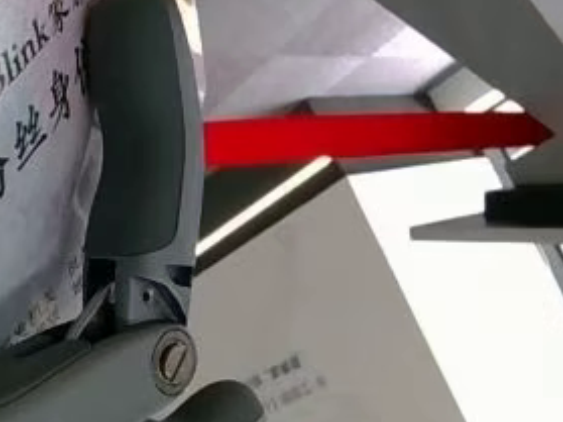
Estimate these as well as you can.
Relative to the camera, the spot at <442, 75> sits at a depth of 3.78 metres.
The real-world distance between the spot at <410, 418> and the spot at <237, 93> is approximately 1.24 metres.
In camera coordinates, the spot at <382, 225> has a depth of 3.22 metres.
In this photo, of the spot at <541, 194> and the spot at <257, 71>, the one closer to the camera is the spot at <541, 194>.
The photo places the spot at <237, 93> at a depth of 2.93 metres.
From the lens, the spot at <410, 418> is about 3.10 metres away.
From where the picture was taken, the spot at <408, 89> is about 3.73 metres away.
